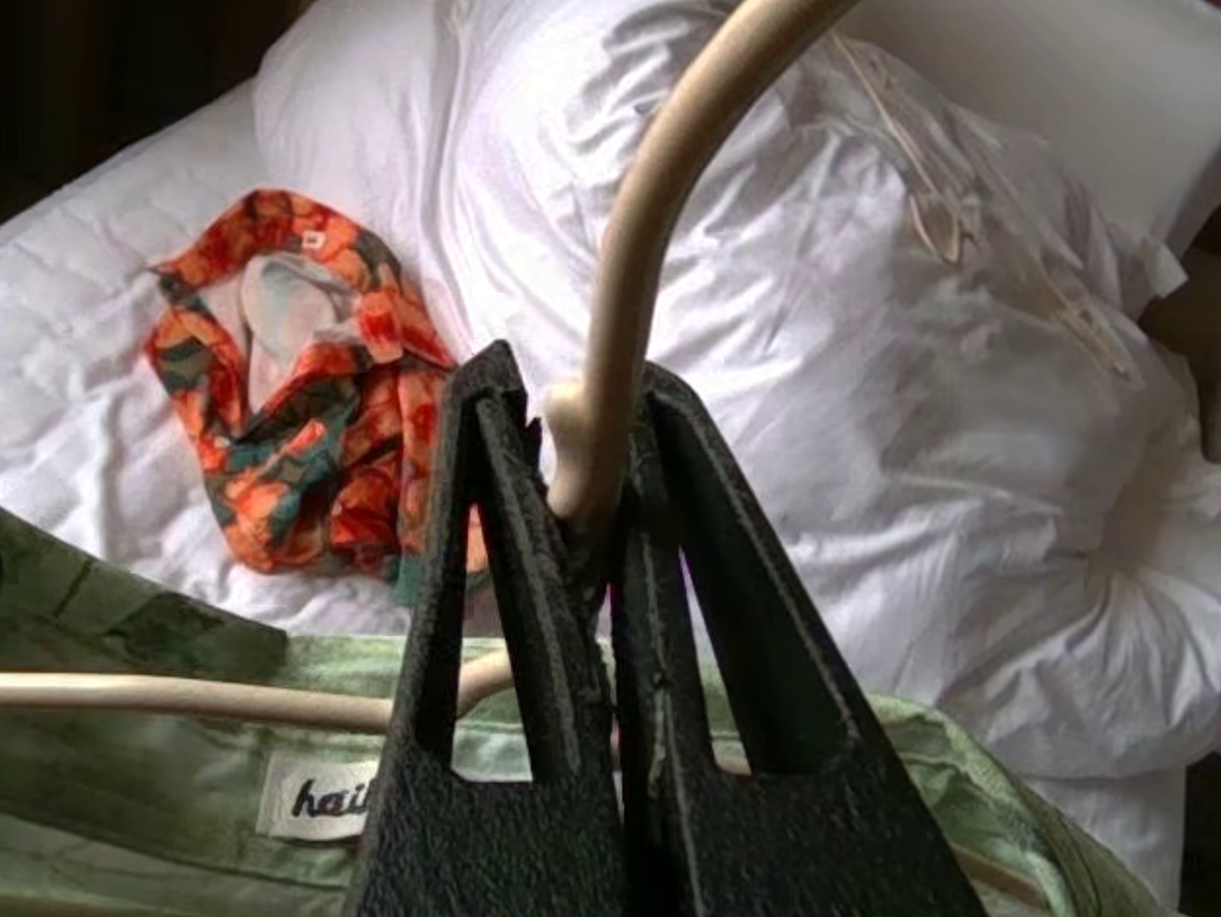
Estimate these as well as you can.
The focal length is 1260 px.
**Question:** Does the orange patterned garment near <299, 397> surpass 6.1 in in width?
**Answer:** Yes

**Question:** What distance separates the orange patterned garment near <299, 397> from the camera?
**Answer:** 98.0 cm

